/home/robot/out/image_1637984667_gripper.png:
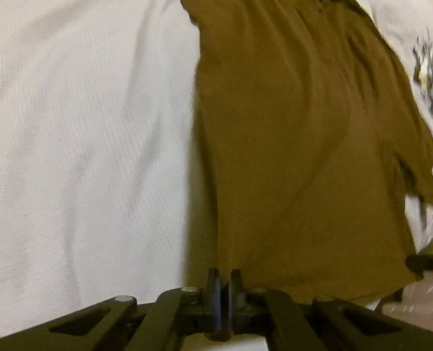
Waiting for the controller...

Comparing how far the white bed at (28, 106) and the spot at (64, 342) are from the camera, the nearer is the spot at (64, 342).
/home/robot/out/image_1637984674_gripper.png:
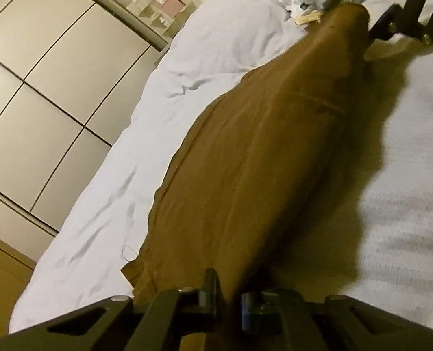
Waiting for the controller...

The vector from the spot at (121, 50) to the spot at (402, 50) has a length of 266.2cm.
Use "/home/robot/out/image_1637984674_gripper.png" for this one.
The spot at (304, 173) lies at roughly 15.5cm from the camera.
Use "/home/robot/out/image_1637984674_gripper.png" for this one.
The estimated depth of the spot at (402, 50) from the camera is 19.1cm.
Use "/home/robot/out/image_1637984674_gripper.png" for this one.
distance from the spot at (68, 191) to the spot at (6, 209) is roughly 54.2cm
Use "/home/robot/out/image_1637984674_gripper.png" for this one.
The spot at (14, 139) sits 196.5cm from the camera.
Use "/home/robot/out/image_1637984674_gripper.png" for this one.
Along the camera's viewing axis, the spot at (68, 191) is 215.3cm out.
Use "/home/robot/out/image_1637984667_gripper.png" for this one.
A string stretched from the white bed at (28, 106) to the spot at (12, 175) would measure 5.6cm.
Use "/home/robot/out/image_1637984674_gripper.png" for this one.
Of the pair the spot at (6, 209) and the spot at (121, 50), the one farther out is the spot at (121, 50).
